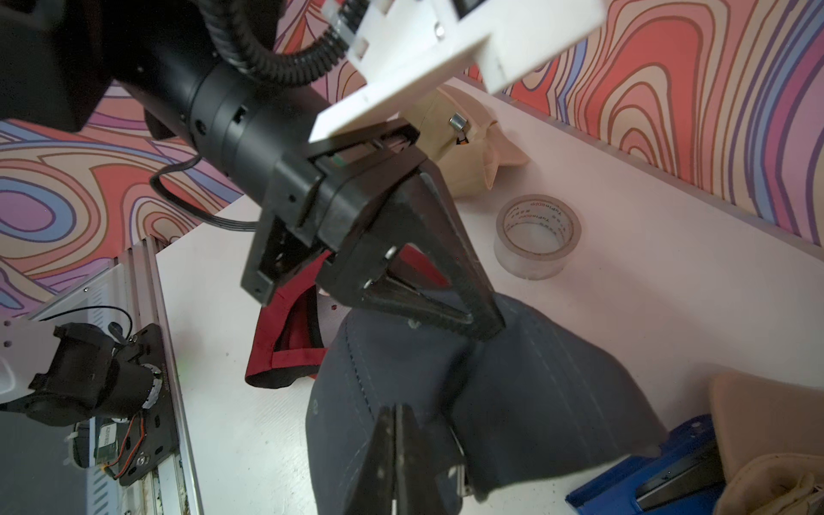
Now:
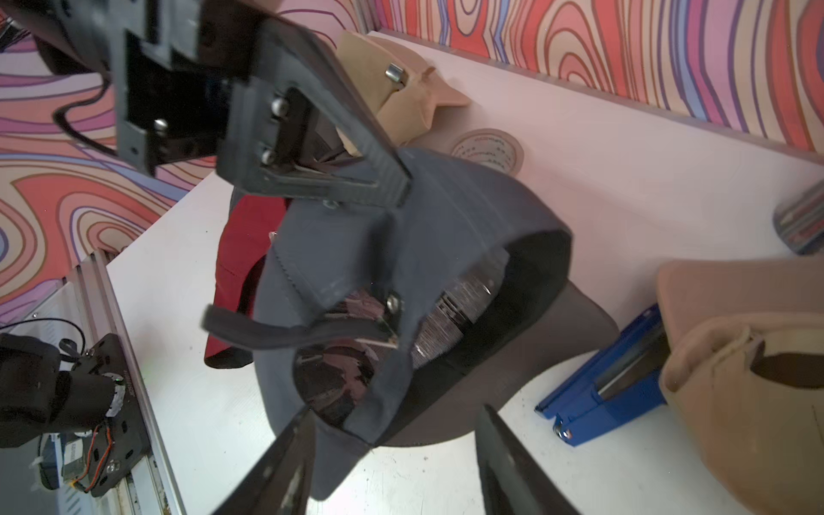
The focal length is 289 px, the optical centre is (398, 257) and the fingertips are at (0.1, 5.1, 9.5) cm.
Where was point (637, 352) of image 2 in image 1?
[683, 466]
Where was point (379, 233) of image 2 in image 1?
[458, 359]
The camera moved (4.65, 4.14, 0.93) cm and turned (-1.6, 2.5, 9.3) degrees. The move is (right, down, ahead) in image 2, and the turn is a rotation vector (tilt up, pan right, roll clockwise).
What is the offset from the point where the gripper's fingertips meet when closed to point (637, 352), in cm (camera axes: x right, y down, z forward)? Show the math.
In image 1: (683, 466)
Lens distortion: small, but non-square pixels can throw off triangulation
Depth by eye ≈ 25.3 cm
Right of the camera ≈ 21.1 cm
Down from the camera ≈ 7.8 cm
From the fingertips = (right, down, depth) − fingertips = (21.1, 7.8, 25.3) − (0.1, 5.1, 9.5) = (21.0, 2.7, 15.8) cm
Between the fingers? no
